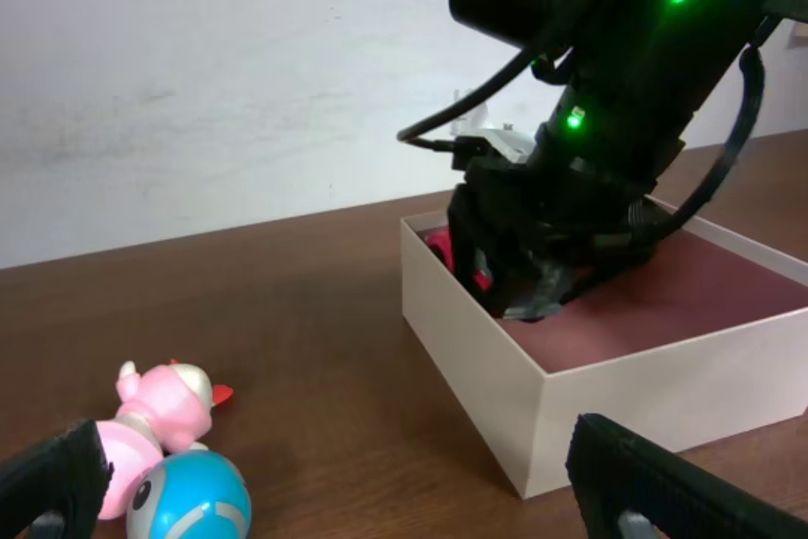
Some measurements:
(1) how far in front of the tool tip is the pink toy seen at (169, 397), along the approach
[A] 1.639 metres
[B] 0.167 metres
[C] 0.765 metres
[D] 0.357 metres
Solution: [B] 0.167 metres
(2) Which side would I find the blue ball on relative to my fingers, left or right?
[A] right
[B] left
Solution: [B] left
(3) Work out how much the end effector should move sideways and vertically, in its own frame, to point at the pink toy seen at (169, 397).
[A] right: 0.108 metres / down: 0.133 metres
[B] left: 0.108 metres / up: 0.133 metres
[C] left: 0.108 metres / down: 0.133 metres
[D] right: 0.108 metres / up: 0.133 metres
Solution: [C] left: 0.108 metres / down: 0.133 metres
